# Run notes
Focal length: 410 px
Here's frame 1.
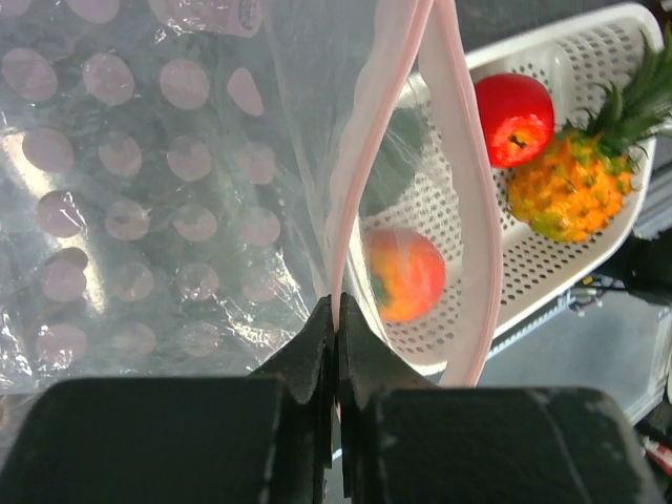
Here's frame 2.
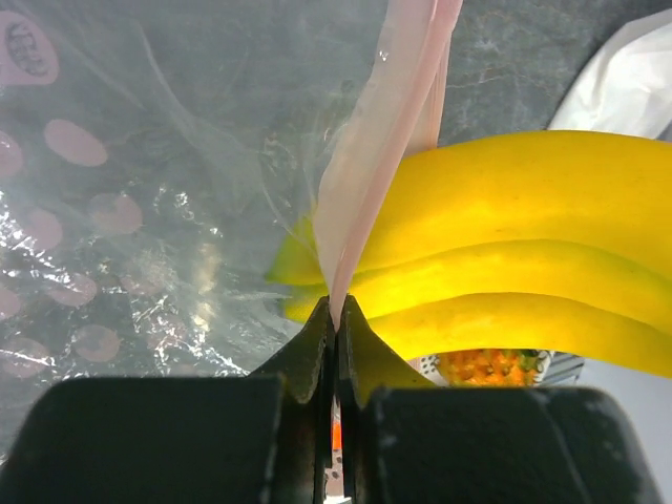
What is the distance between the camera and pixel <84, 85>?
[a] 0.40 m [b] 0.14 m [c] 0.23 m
c
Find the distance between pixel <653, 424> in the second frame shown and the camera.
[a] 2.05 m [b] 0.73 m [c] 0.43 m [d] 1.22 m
b
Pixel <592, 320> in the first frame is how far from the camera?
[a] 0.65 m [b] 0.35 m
a
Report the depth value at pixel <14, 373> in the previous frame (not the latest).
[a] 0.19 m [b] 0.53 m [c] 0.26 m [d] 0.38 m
c
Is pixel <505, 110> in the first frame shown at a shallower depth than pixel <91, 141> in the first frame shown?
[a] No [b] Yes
a
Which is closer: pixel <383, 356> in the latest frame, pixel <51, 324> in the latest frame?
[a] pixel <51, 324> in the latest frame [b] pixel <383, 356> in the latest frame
b
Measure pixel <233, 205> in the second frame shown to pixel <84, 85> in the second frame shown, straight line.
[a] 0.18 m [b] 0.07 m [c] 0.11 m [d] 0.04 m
c
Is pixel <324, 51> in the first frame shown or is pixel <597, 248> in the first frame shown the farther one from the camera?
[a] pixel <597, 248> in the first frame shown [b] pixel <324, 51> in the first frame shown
a
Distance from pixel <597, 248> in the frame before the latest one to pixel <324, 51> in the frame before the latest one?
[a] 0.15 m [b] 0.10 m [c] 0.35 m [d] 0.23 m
c
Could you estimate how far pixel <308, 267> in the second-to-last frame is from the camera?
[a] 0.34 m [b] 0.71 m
a
